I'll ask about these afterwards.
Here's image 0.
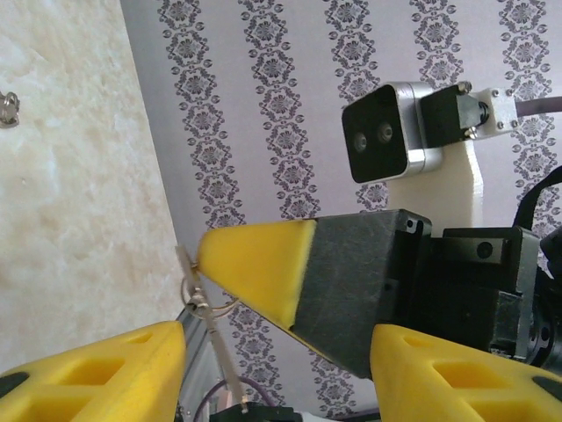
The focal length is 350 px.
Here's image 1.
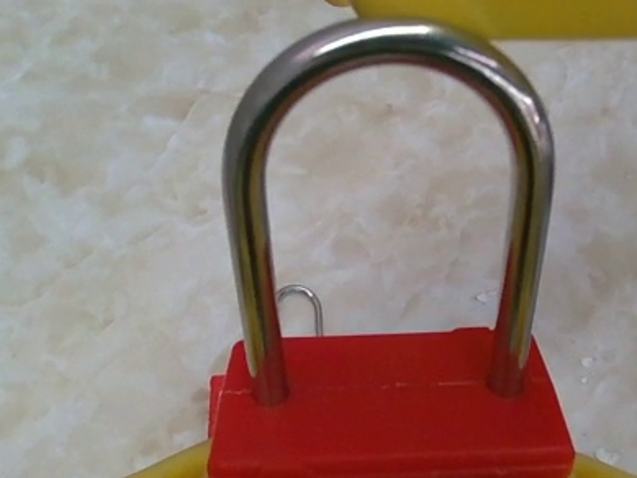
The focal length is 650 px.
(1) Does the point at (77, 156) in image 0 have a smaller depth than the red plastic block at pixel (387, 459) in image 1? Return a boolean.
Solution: false
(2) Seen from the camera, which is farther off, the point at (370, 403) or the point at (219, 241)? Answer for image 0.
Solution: the point at (370, 403)
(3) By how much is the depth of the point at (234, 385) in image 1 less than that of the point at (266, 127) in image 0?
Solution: 506 millimetres
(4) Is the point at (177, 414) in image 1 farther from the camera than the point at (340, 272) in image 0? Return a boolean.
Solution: true
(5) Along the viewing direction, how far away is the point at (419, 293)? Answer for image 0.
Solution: 131 millimetres
